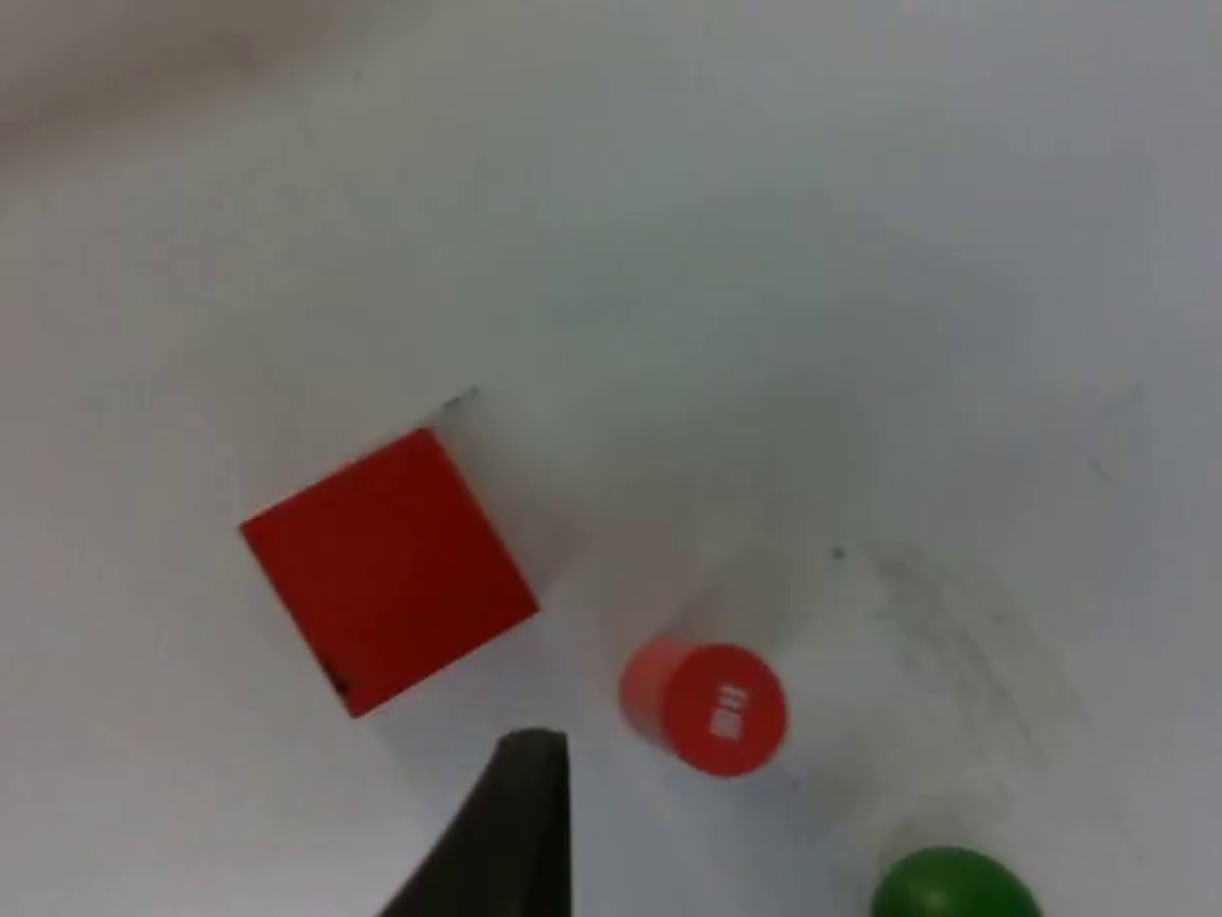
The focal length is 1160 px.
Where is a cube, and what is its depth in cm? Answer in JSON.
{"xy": [386, 570], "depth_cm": 25.7}
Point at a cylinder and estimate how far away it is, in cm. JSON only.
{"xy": [703, 707], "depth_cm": 25.5}
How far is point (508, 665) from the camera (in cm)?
30.7
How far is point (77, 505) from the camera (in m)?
0.295
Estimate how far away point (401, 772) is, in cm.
29.8
